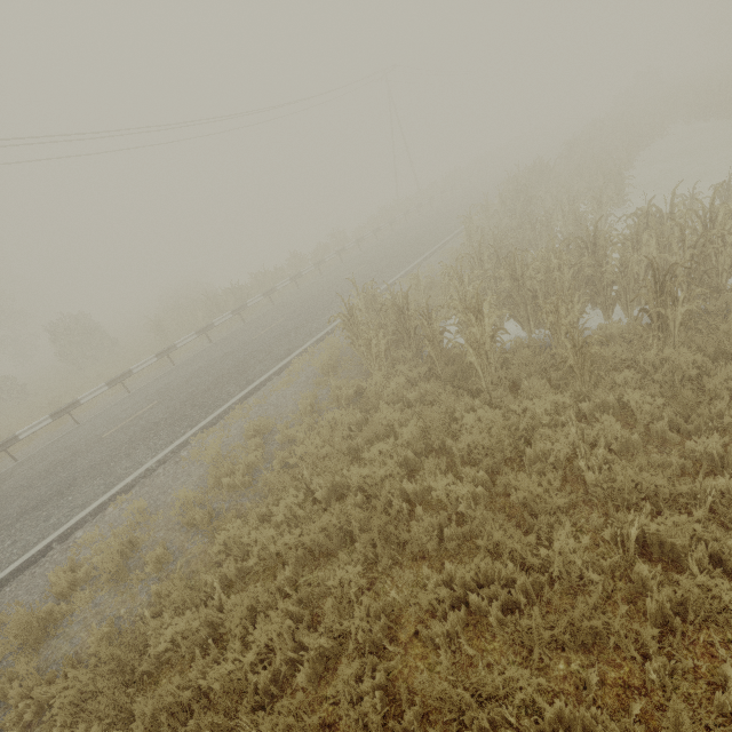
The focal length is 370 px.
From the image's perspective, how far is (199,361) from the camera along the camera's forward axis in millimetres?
14383

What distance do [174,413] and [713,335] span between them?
1190 centimetres

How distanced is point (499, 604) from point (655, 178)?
70.5 feet

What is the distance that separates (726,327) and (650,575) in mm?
3934

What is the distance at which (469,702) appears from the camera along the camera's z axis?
2965 mm

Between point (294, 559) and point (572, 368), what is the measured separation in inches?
192

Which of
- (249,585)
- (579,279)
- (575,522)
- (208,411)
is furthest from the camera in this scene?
(208,411)

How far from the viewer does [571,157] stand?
765 inches

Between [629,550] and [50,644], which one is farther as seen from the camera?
[50,644]

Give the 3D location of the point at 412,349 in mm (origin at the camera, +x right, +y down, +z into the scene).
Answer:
(1090, -390, 8609)

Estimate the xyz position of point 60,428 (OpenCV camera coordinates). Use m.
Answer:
(-12.10, 2.47, 14.48)

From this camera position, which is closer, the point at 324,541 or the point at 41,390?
the point at 324,541

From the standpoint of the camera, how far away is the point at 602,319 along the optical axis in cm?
780

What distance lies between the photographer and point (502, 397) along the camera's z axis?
6.36 meters

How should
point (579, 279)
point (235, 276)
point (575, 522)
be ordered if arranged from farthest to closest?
1. point (235, 276)
2. point (579, 279)
3. point (575, 522)

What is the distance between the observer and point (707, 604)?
2926mm

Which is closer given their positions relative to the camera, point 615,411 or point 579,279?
point 615,411

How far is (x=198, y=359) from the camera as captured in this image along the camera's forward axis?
14844 millimetres

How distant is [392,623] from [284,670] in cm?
118

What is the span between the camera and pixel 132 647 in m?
4.46

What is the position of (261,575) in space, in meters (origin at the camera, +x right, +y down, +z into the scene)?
(-1.47, 2.94, 5.13)

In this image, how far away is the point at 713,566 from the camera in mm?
3387
